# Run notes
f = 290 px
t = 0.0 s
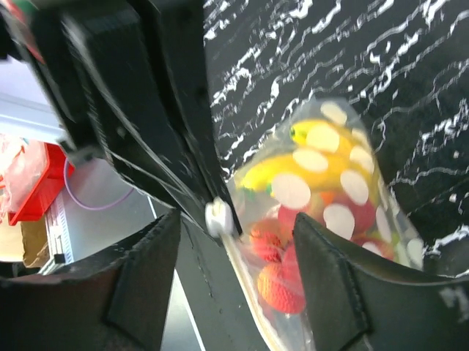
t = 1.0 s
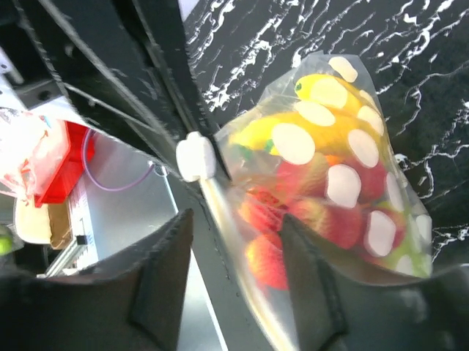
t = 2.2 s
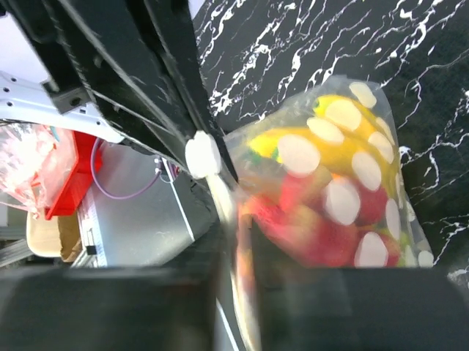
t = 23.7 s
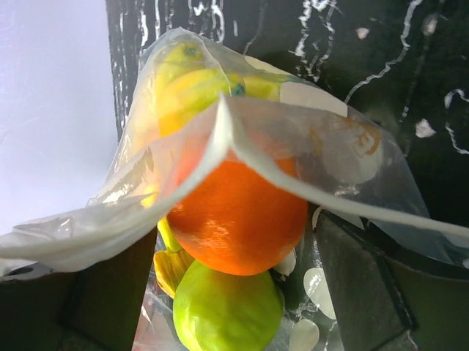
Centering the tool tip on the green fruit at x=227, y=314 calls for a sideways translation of 0.4 centimeters to the left.
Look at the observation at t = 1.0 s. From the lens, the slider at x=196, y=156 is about 11.7 centimeters away.
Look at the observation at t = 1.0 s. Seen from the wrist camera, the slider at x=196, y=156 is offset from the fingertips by 1.5 centimeters to the left.
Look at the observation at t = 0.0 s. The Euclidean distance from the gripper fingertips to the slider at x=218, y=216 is 0.9 centimeters.
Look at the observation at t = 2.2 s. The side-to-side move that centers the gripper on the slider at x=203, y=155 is 1.3 centimeters to the left.
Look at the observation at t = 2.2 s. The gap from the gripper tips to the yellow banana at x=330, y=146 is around 9.8 centimeters.
